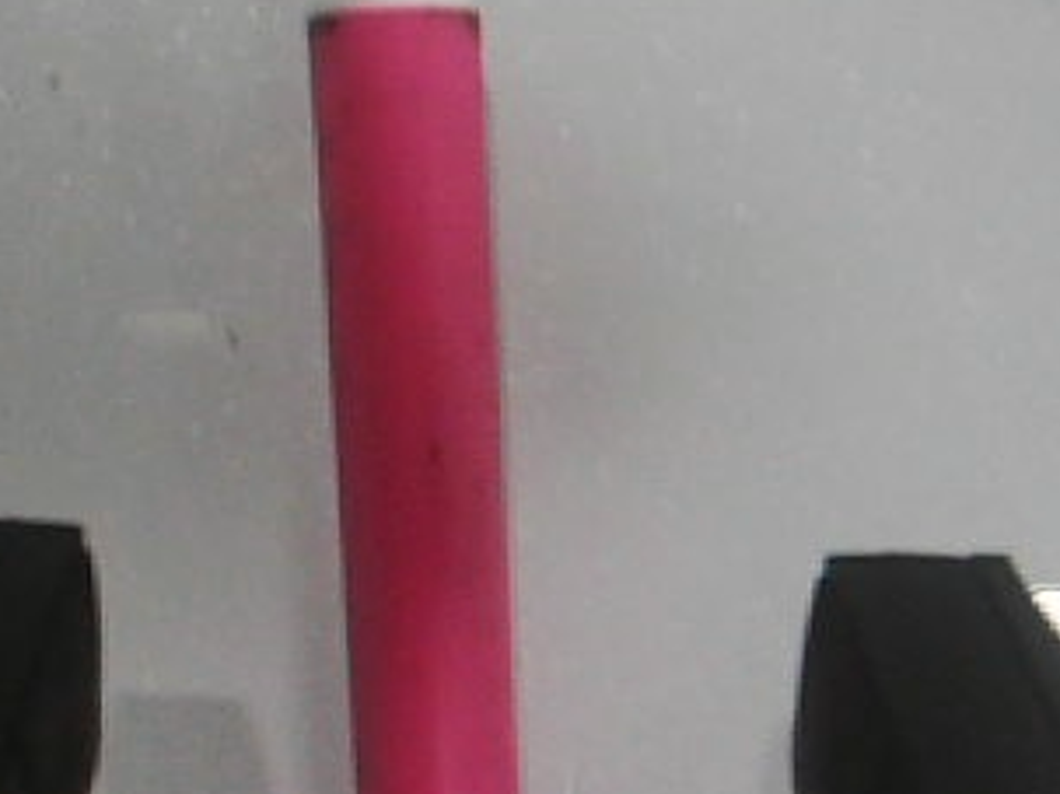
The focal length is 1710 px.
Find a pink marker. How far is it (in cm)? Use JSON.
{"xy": [397, 26], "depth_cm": 15.2}
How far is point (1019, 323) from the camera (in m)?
0.169
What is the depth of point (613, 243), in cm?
16.8
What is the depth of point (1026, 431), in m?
0.169
